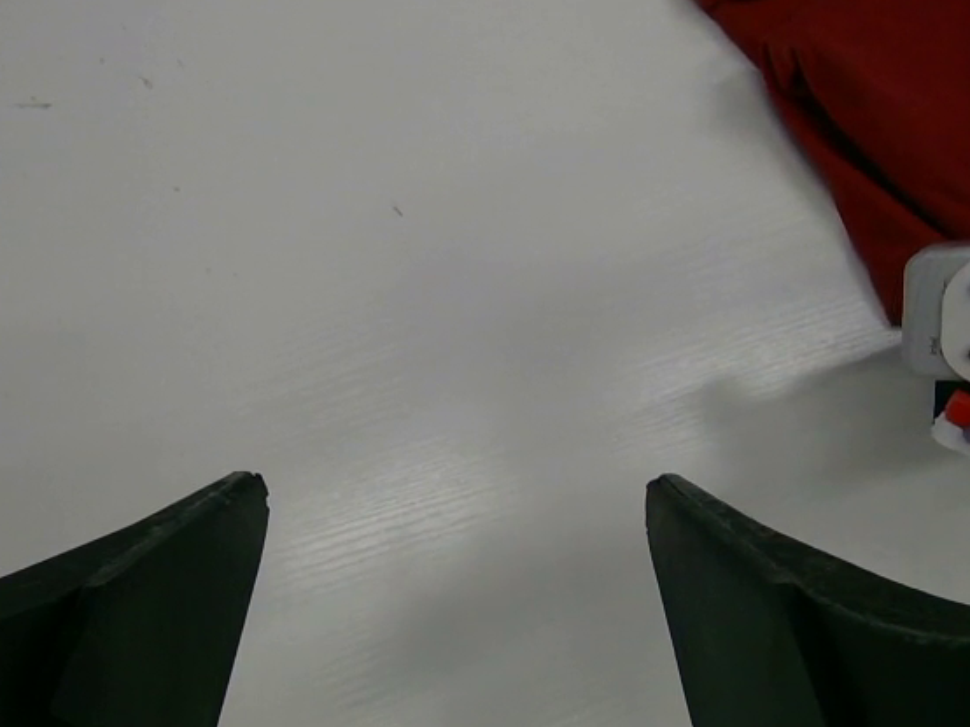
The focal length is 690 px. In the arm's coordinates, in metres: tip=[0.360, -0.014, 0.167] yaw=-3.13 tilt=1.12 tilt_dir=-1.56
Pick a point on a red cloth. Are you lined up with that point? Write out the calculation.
Red cloth: at (904, 81)
Where the gripper would land if lowered vertically: (470, 527)
Gap right in the picture ≈ 0.203 m
Gap up in the picture ≈ 0.201 m
Picture right, in the arm's axes = (cos(yaw), sin(yaw)) = (cos(-3.13), sin(-3.13)) = (-1.000, -0.012)
Picture up, in the arm's axes = (-sin(yaw), cos(yaw)) = (0.012, -1.000)
Move = gap right * picture right + gap up * picture up = 0.203 * (-1.000, -0.012) + 0.201 * (0.012, -1.000) = (-0.201, -0.203) m
Goal = tip + move = (0.360, -0.014) + (-0.201, -0.203) = (0.159, -0.217) m
Length of the move = sqrt((-0.201)^2 + (-0.203)^2) = 0.286 m
Lined up (within 0.02 m)? 0.286 >= 0.02, so no
